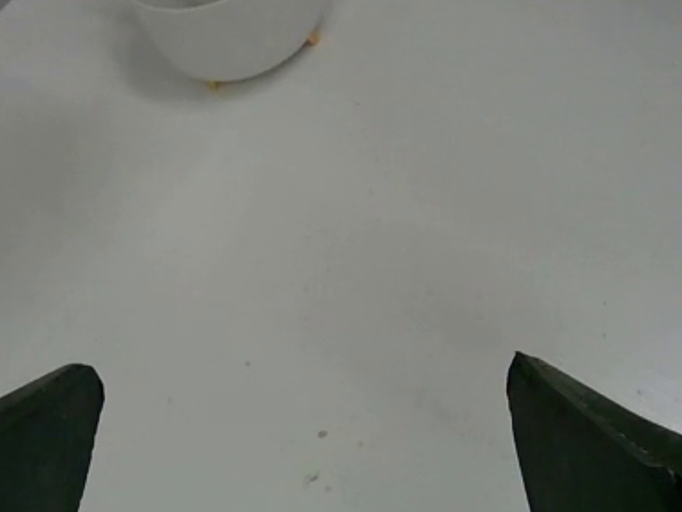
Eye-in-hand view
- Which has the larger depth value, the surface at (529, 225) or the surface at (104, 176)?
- The more distant is the surface at (104, 176).
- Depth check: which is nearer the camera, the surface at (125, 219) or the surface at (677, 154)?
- Closer: the surface at (677, 154)
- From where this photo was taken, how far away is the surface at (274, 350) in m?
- 0.464 metres from the camera.
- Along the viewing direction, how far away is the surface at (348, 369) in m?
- The depth is 0.446 metres.
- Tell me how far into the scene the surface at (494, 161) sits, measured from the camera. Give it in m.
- Roughly 0.495 metres from the viewpoint.
